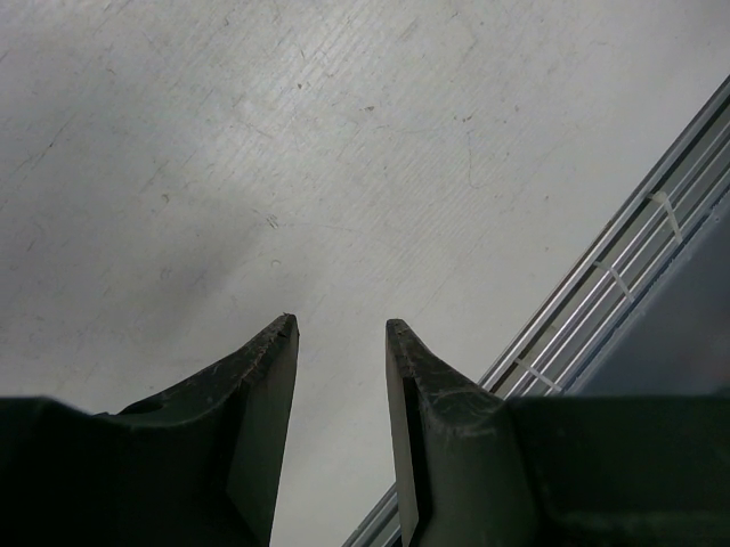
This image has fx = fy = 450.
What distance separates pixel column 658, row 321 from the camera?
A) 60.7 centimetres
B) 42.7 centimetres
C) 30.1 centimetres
B
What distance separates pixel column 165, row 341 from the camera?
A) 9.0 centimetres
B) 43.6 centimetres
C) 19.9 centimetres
C
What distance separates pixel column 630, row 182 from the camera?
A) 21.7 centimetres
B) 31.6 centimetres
B
